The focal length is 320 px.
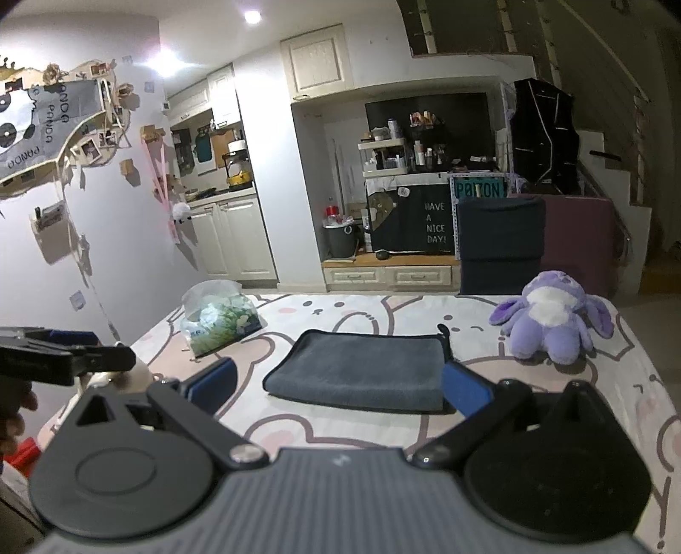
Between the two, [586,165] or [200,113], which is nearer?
[586,165]

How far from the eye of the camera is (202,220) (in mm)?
2727

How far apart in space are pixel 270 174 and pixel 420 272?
134.9 cm

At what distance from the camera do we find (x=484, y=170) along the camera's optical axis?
1.88 m

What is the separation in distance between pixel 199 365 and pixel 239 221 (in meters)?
2.19

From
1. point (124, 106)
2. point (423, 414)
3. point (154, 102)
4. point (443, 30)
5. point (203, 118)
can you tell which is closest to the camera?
point (423, 414)

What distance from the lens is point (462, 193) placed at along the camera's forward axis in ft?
6.33

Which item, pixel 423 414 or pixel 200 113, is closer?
pixel 423 414

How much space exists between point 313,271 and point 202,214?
47.27 inches

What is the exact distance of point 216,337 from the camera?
65.5 centimetres

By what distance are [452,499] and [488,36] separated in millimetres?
2300

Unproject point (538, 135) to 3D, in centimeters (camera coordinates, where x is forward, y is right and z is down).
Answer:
(149.9, 121.2, -94.3)

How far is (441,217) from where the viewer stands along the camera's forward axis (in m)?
2.11

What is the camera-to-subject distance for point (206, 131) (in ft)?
9.19

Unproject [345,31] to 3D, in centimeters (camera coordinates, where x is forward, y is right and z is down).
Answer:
(157.7, 3.4, -169.1)

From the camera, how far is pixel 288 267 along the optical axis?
2.63 metres

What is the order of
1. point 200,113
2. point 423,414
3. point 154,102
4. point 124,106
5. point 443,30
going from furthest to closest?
1. point 200,113
2. point 443,30
3. point 154,102
4. point 124,106
5. point 423,414

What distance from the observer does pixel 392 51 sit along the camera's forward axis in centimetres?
157.5

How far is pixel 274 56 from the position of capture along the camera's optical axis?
1.79 m

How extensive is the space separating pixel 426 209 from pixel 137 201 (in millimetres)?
1790

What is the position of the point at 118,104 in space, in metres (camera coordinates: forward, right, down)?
(0.851, -0.872, -0.722)

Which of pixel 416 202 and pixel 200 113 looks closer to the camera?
pixel 416 202

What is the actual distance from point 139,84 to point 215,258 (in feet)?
6.85
